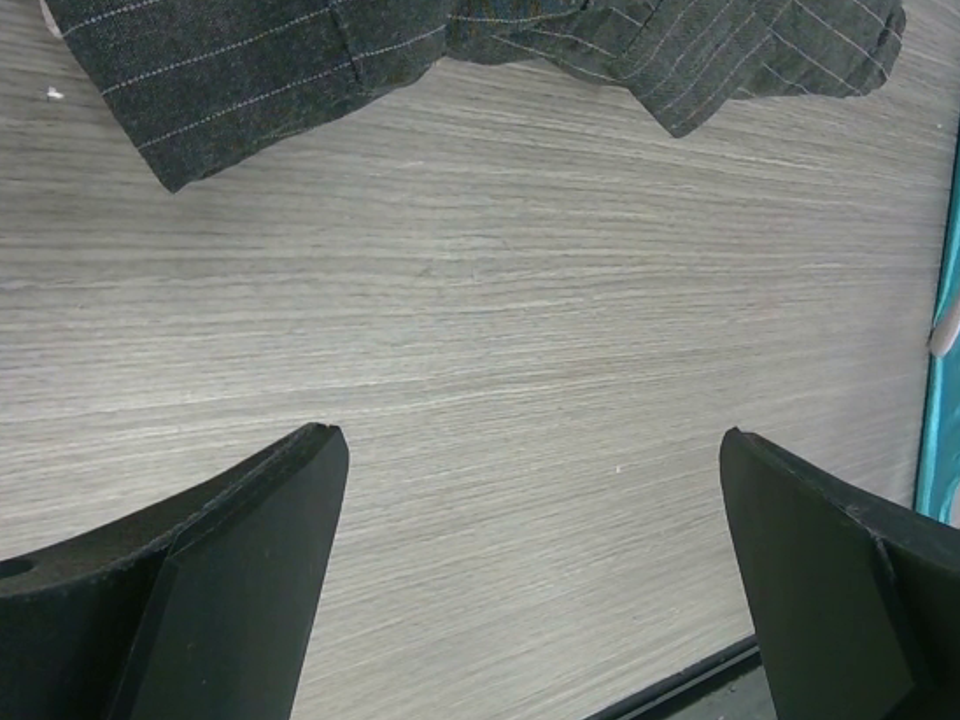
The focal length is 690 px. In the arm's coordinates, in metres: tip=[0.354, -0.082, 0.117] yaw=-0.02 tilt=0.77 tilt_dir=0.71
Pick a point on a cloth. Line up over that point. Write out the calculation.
Cloth: at (223, 41)
Spot straight below the gripper: (348, 308)
Offset right in the picture ≈ -0.038 m
Offset up in the picture ≈ 0.079 m
Picture right, in the arm's axes = (cos(yaw), sin(yaw)) = (cos(-0.02), sin(-0.02)) = (1.000, -0.020)
Picture up, in the arm's axes = (-sin(yaw), cos(yaw)) = (0.020, 1.000)
Move = offset right × picture right + offset up × picture up = -0.038 × (1.000, -0.020) + 0.079 × (0.020, 1.000) = (-0.036, 0.080) m
Goal = tip + move = (0.354, -0.082) + (-0.036, 0.080) = (0.318, -0.002) m
Length of the move = √((-0.036)² + 0.080²) = 0.088 m
Lined up already (within 0.02 m)? 0.088 ≥ 0.02, so no
